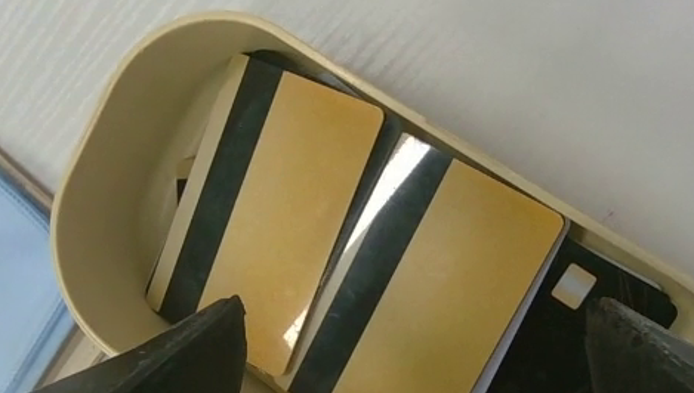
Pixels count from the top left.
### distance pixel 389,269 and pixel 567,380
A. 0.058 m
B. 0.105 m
A

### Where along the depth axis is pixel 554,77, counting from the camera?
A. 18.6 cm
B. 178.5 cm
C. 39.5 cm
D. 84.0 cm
A

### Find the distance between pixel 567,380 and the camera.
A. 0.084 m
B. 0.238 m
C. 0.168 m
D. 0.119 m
C

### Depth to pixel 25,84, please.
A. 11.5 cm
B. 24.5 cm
B

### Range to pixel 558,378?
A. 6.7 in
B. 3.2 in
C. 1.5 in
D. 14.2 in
A

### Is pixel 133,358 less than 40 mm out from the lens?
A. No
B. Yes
A

